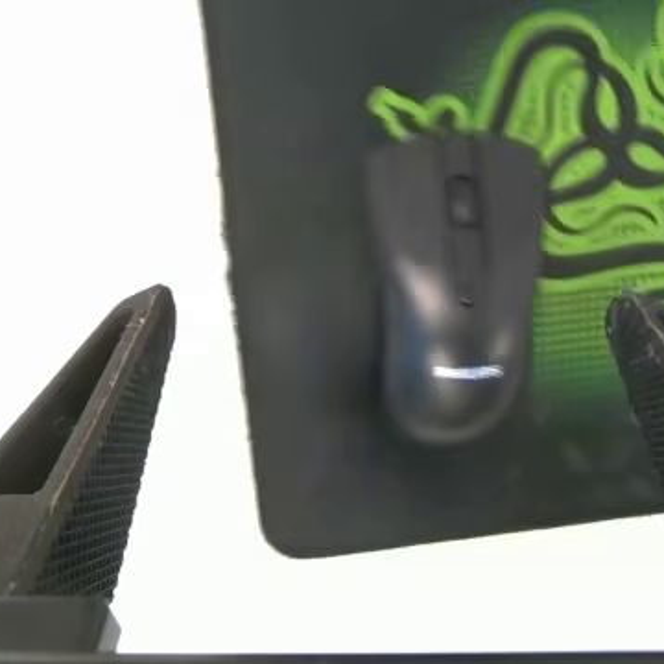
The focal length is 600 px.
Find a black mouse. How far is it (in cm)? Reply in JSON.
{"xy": [456, 185], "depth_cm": 19.1}
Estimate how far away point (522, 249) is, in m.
0.194
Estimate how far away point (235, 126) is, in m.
0.203
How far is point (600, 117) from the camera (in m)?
0.210
